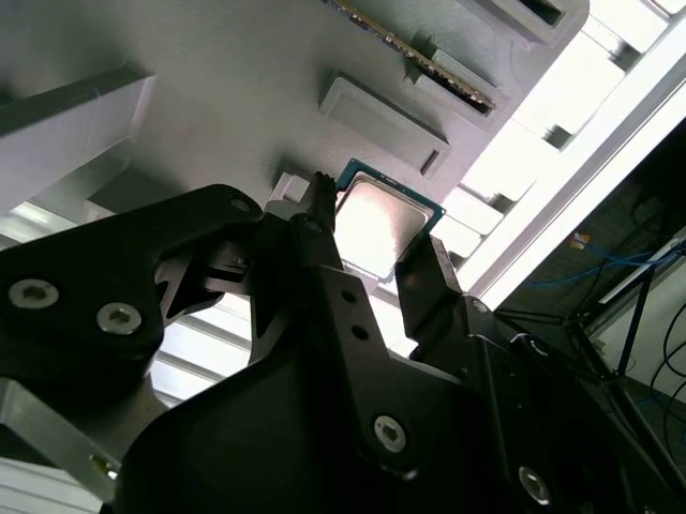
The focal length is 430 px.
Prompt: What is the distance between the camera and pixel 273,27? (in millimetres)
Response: 170 mm

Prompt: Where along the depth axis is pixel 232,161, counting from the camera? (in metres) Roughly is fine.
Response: 0.20 m

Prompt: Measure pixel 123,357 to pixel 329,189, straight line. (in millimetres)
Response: 97 mm

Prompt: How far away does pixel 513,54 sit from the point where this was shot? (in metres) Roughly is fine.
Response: 0.17 m

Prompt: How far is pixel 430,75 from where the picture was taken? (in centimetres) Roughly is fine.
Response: 16 cm

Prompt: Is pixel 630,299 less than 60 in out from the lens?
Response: yes

